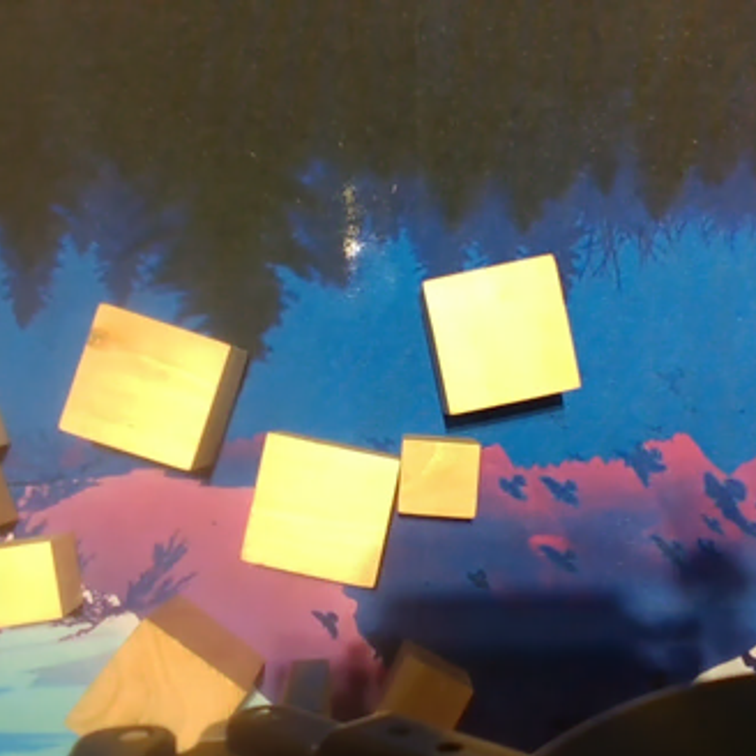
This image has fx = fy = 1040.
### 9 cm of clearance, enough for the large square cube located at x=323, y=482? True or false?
True

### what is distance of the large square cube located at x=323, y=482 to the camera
37.9 cm, roughly.

